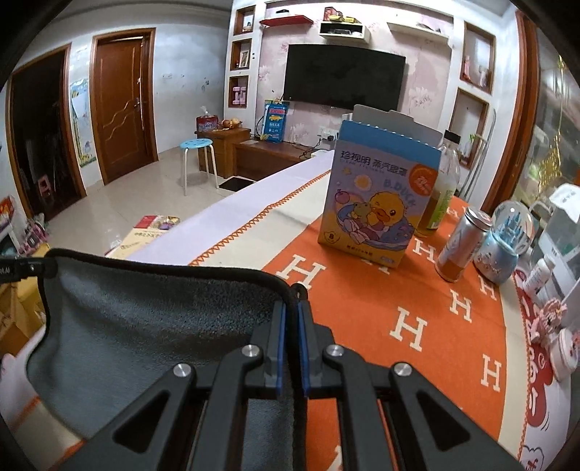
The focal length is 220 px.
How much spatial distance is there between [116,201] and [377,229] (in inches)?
97.71

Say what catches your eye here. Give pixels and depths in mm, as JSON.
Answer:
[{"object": "tablecloth", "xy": [417, 301], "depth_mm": 249}, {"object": "television", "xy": [343, 76], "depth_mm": 1442}, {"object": "box", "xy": [381, 203], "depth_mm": 244}, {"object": "can", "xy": [460, 246], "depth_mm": 249}]

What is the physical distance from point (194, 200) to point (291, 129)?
47.38 inches

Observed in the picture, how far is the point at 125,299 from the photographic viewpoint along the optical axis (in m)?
0.14

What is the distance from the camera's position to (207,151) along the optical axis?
2044 mm

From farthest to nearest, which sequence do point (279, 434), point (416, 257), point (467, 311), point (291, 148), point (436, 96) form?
point (291, 148) > point (436, 96) > point (416, 257) > point (467, 311) > point (279, 434)

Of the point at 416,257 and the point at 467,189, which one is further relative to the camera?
the point at 467,189

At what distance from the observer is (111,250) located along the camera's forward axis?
500 millimetres

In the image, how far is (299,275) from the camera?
26.8 cm

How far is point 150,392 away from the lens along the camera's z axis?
4.3 centimetres

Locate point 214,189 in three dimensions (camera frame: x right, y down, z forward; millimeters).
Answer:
(-739, -571, 1996)

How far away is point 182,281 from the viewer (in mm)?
134

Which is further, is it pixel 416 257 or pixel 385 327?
pixel 416 257

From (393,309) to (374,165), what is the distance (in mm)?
169

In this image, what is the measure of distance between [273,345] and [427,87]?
206.0cm

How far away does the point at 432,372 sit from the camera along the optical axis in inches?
6.86

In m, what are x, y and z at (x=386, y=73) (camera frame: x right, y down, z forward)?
(0.770, -1.418, 1.246)

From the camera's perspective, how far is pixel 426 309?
0.24m
